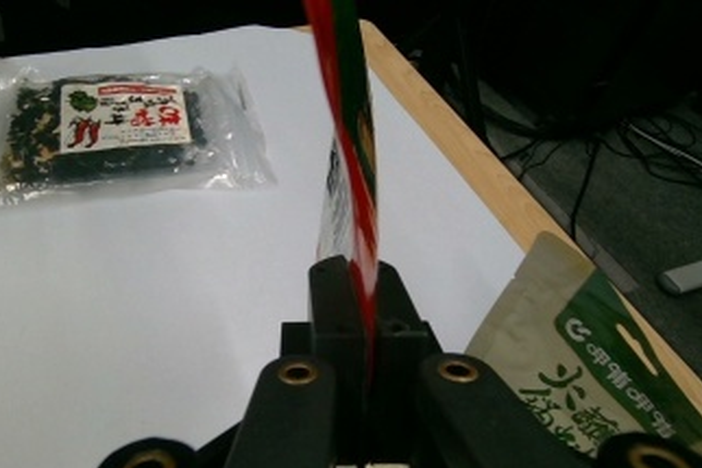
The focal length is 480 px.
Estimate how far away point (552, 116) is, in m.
1.609
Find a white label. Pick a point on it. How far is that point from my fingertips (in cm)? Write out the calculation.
Where the fingertips would meet: pixel (346, 289), depth ≈ 11.2 cm
White label: pixel (118, 114), depth ≈ 47.5 cm
Ahead = object depth − fingertip depth = 47.5 − 11.2 = 36.3 cm
Right of the fingertips ≈ -20.0 cm
Down from the fingertips ≈ -15.5 cm
Total distance = √(ahead² + right² + down²) = √(36.3² + (-20.0)² + (-15.5)²) = 44.2 cm
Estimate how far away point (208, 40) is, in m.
0.614
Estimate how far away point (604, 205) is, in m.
1.477
